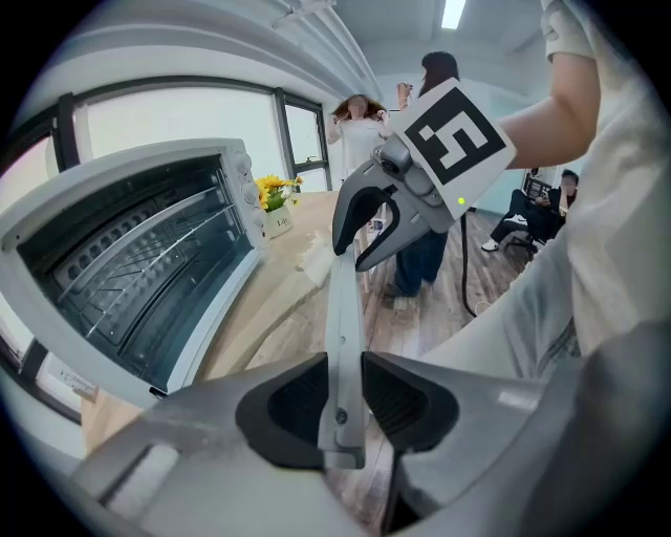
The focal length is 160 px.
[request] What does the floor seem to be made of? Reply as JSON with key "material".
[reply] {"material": "wood"}
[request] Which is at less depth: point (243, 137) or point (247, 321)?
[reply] point (247, 321)
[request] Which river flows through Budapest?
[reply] The Danube flows through Budapest.
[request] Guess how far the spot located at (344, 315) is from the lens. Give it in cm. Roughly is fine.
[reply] 14
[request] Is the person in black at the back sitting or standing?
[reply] The person in black is sitting.
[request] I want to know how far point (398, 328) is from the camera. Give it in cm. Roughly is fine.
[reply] 97
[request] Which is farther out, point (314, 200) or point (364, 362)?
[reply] point (314, 200)
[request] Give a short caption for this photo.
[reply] Two grippers holding a pale bar
